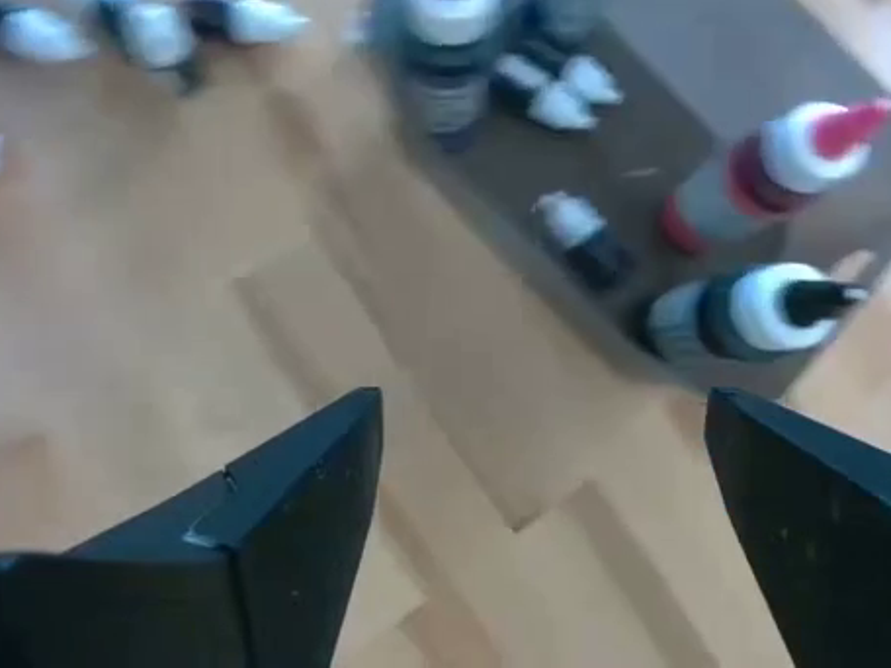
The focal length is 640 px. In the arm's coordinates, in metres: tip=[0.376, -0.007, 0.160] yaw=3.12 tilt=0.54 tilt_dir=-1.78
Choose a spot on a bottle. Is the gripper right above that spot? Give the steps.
Bottle: pixel (749, 188)
Where the gripper would land: (481, 424)
Offset right in the picture ≈ 0.090 m
Offset up in the picture ≈ 0.084 m
Picture right, in the arm's axes = (cos(yaw), sin(yaw)) = (cos(3.12), sin(3.12)) = (-1.000, 0.022)
Picture up, in the arm's axes = (-sin(yaw), cos(yaw)) = (-0.022, -1.000)
Move = offset right × picture right + offset up × picture up = 0.090 × (-1.000, 0.022) + 0.084 × (-0.022, -1.000) = (-0.092, -0.082) m
Goal = tip + move = (0.376, -0.007) + (-0.092, -0.082) = (0.284, -0.089) m
Distance to move = √((-0.092)² + (-0.082)²) = 0.123 m
Lined up (within 0.02 m)? 0.123 ≥ 0.02, so no
